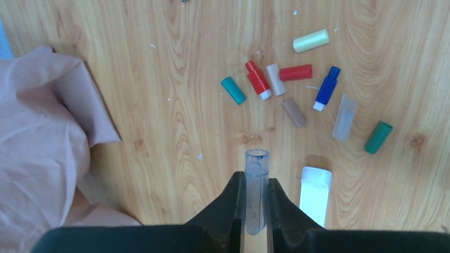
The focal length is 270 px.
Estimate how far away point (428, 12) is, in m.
0.202
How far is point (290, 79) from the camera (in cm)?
25.9
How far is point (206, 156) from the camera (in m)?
0.343
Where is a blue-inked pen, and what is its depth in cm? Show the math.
Pixel: (330, 83)
Edge pixels: (317, 110), (336, 67)
Apparent size = √((336 − 317)² + (110 − 67)²) = 47 px
Physical size ≈ 4.1 cm
Distance = focal length × physical size ÷ apparent size = 270 × 4.1 ÷ 47 = 23.6 cm
